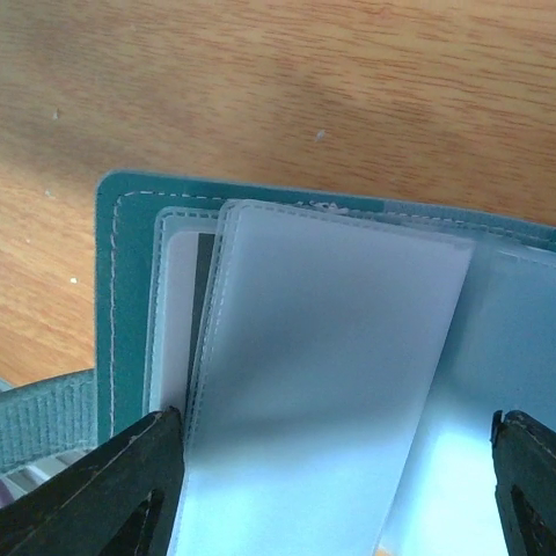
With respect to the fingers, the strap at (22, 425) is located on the left.
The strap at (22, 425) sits eight centimetres from the camera.
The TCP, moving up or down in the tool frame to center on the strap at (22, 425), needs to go one centimetre up.
